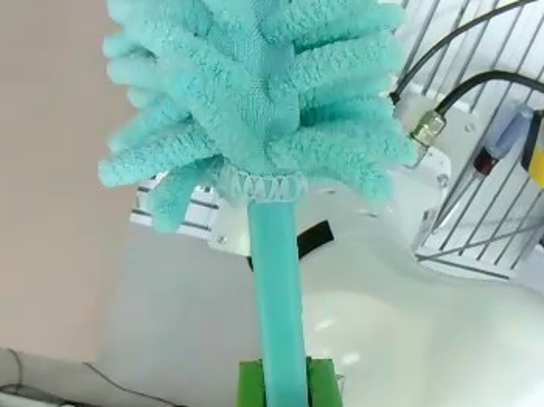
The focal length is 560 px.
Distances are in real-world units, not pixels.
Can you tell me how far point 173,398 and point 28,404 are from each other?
52.9 centimetres

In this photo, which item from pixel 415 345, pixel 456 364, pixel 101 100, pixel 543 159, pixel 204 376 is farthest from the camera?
pixel 204 376

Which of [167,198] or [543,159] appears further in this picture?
[543,159]

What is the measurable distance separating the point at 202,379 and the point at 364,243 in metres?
1.55

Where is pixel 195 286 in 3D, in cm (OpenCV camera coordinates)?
(-22.1, 23.9, 160.3)

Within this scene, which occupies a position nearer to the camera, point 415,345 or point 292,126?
point 292,126

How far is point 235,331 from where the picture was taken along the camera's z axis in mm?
1707

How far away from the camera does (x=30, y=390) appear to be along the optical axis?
1.79m

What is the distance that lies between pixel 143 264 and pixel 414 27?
119.0cm

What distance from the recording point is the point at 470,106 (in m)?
0.57

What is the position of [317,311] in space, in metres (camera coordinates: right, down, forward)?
(0.031, 0.071, 0.367)

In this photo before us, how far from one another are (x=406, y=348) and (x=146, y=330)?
1.49 meters

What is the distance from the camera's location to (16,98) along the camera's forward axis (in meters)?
0.38

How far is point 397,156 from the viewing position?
0.11 metres

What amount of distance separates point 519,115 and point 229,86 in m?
0.57

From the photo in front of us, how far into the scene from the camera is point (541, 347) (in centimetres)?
24.7

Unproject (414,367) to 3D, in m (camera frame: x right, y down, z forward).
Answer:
(0.075, 0.085, 0.280)

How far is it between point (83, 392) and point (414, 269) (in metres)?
1.75

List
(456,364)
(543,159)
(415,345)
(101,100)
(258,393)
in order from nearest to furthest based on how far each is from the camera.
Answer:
(258,393), (456,364), (415,345), (101,100), (543,159)

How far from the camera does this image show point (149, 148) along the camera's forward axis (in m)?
0.10

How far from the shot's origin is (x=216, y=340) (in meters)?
1.72

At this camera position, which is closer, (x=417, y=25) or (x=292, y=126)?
(x=292, y=126)

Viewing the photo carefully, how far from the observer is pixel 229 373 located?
180.1 cm
